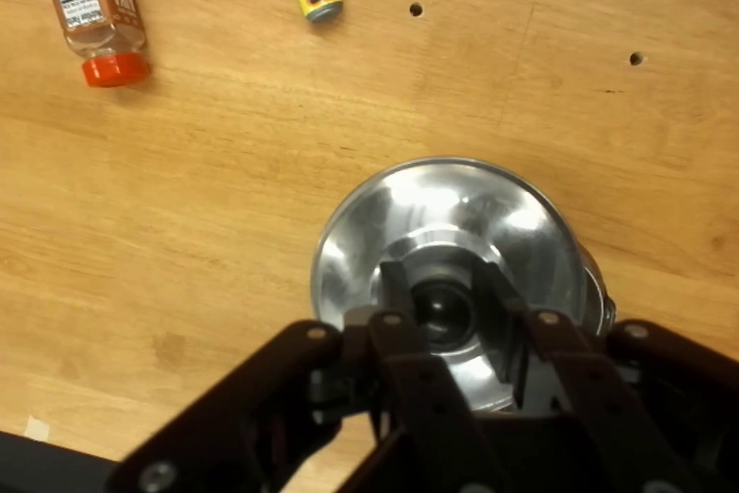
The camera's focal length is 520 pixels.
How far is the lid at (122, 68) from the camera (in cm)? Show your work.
Physical span ≈ 4.3 cm
Endpoints: (85, 75), (147, 65)
Span in the image = √((147 - 85)² + (75 - 65)²) = 63 px
Depth = focal length × physical span / span in the image = 520 × 4.3 / 63 = 35.5 cm
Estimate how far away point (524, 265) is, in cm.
17.8
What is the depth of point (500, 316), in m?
0.148
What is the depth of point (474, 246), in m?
0.175
